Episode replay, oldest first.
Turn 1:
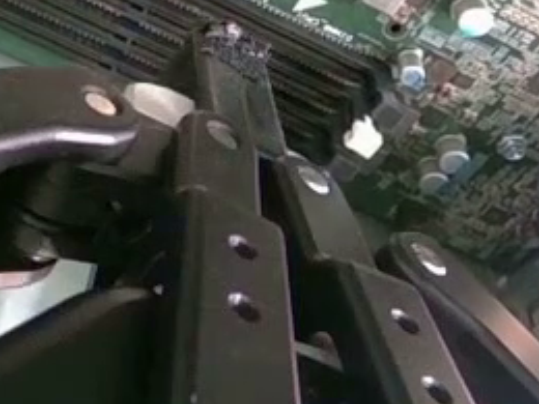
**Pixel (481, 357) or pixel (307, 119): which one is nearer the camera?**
Pixel (481, 357) sits closer.

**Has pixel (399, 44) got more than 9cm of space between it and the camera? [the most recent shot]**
Yes.

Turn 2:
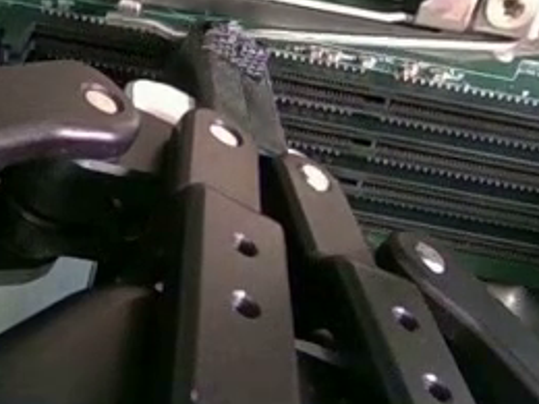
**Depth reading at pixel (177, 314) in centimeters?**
Close to 8.1cm.

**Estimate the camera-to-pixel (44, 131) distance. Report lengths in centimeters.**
About 9.9cm from the camera.

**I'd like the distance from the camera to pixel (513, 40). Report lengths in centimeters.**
Looks like 15.7cm.

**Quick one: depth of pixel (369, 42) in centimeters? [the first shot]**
Roughly 21.6cm.

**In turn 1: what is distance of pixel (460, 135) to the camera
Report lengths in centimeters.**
It's about 23.7cm away.

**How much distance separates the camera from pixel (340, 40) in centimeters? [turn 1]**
I'd say 21.5cm.

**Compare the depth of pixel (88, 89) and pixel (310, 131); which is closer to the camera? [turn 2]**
That's pixel (88, 89).

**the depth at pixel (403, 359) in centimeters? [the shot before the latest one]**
About 9.1cm.

